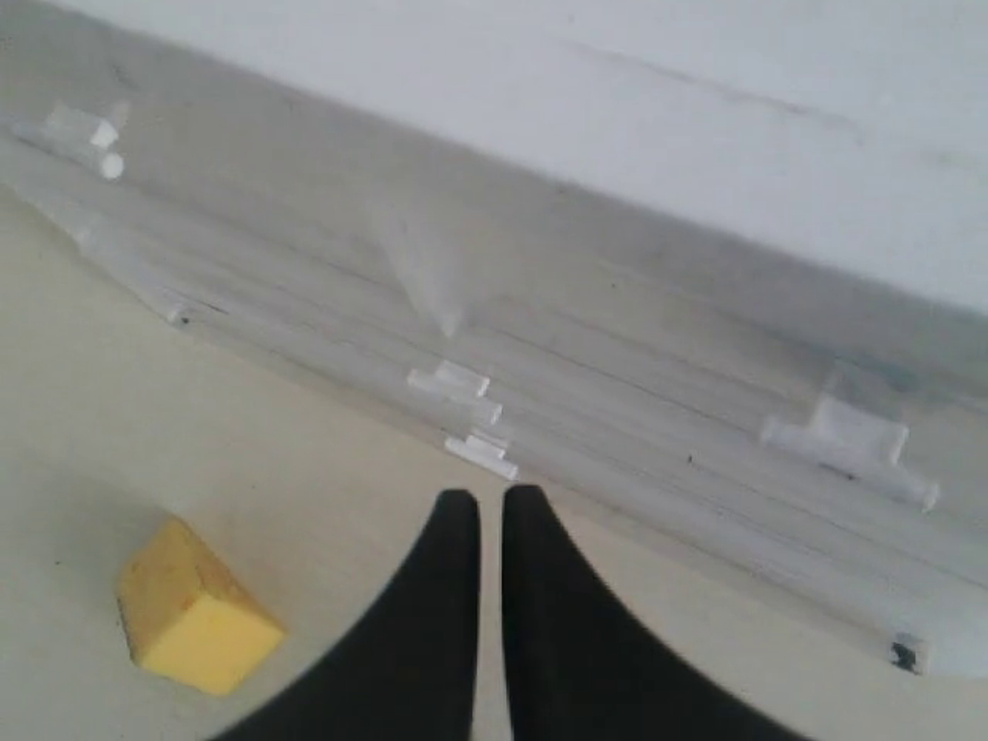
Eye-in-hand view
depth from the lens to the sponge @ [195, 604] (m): 0.267
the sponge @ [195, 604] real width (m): 0.070
